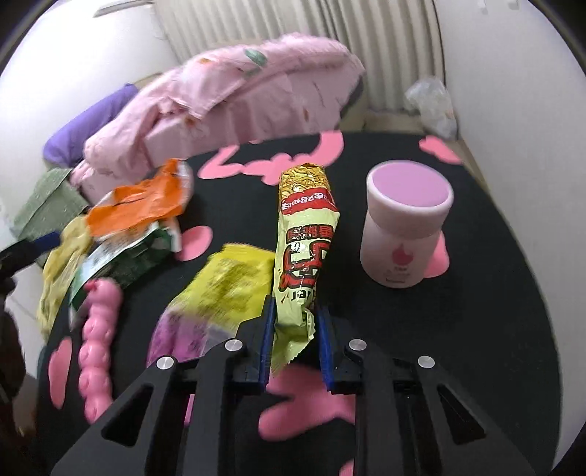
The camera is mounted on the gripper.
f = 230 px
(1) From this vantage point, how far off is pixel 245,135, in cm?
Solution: 40.0 cm
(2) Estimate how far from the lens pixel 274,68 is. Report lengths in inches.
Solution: 14.9 in
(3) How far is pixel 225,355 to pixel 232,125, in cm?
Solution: 42.3 cm
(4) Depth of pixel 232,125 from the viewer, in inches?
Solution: 15.0 in
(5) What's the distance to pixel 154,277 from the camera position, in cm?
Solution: 18.2 cm
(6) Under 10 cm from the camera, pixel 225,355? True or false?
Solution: true
